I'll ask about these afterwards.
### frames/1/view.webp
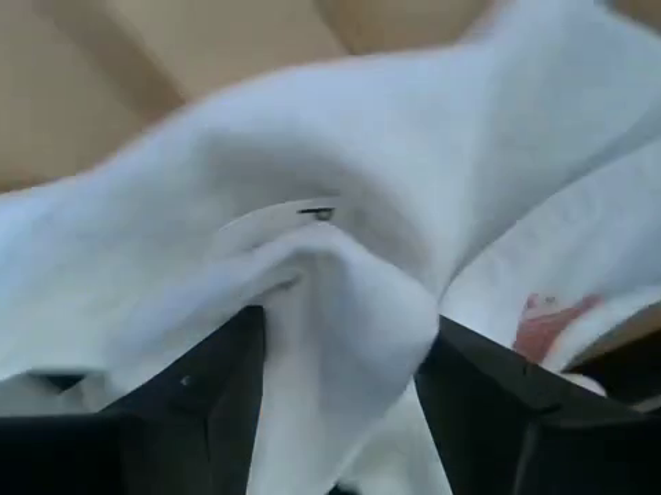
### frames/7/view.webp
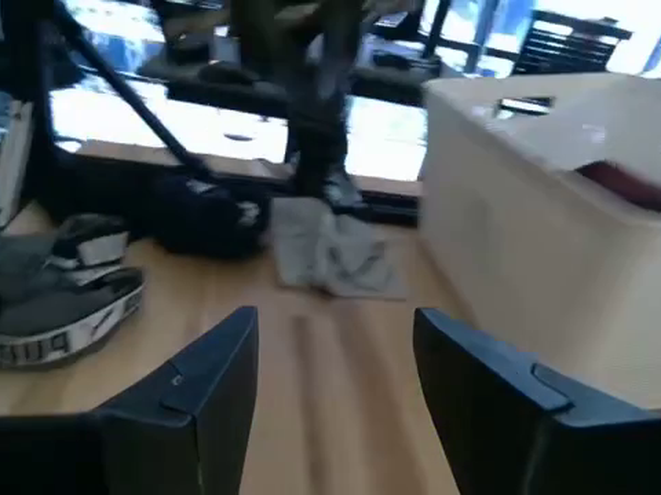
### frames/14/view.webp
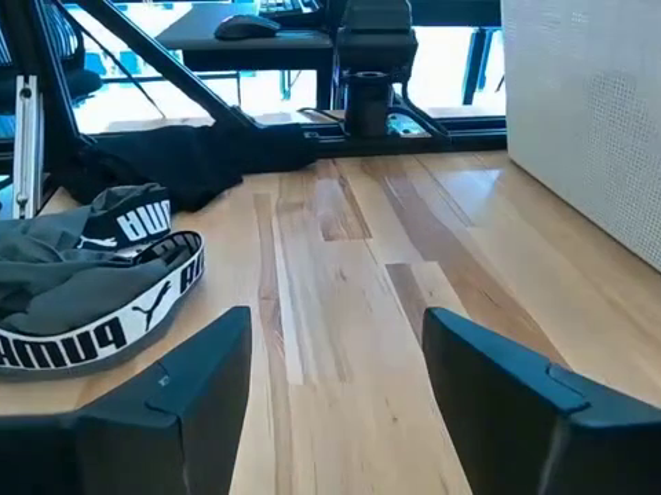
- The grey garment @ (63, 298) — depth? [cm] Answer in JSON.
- {"value_cm": 24.2}
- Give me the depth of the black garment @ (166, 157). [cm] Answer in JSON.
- {"value_cm": 45.3}
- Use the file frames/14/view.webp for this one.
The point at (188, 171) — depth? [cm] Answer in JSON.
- {"value_cm": 45.3}
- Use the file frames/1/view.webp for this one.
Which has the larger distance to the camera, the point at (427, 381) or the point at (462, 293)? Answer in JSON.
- {"value": "point at (462, 293)"}
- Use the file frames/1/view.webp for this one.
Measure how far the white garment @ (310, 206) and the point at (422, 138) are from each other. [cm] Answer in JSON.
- {"value_cm": 3.0}
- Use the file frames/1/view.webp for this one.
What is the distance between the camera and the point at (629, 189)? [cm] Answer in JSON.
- {"value_cm": 12.6}
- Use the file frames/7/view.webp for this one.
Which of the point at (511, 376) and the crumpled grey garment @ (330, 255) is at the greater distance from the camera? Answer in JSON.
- {"value": "crumpled grey garment @ (330, 255)"}
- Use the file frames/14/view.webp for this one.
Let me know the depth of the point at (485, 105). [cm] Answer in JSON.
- {"value_cm": 68.6}
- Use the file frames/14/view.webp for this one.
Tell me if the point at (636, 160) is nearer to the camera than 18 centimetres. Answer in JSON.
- {"value": false}
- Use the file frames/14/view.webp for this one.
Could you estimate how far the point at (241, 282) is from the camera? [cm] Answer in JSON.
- {"value_cm": 35.5}
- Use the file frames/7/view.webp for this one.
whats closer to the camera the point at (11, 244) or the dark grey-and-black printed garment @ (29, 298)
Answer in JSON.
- {"value": "dark grey-and-black printed garment @ (29, 298)"}
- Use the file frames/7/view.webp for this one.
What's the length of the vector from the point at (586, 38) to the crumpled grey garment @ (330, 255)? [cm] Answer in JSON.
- {"value_cm": 248.4}
